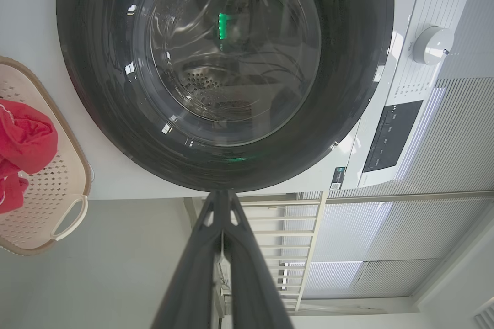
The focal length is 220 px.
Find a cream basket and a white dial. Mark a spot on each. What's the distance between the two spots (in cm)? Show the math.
Cream basket: pixel (70, 150), depth ≈ 46.9 cm
White dial: pixel (432, 43), depth ≈ 35.5 cm
Difference across the image ≈ 70.1 cm
Depth difference = 46.9 - 35.5 = 11.4 cm
Straight-line distance = √(difference across the image² + depth difference²) = √(70.1² + 11.4²) = 71.0 cm
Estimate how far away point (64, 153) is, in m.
0.471
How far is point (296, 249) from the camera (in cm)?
222.1
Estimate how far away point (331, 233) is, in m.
2.032
